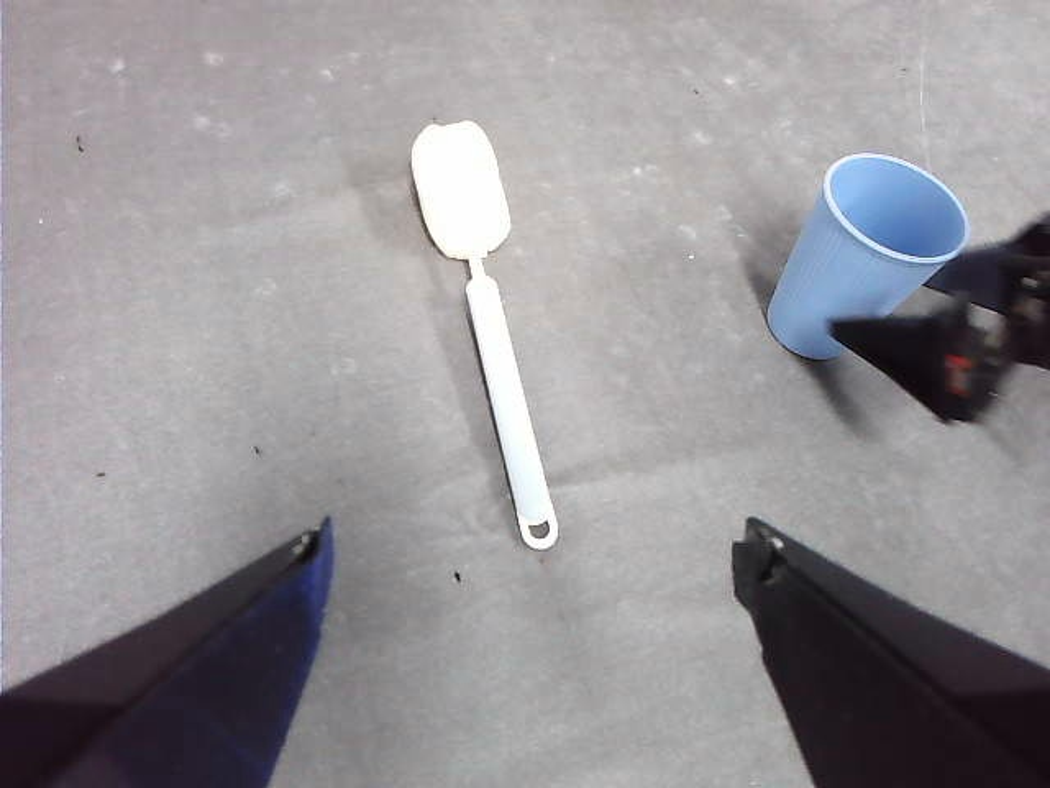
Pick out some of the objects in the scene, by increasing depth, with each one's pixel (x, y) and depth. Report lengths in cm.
1. blue plastic cup: [878, 229], 44.5 cm
2. white spatula: [461, 197], 44.9 cm

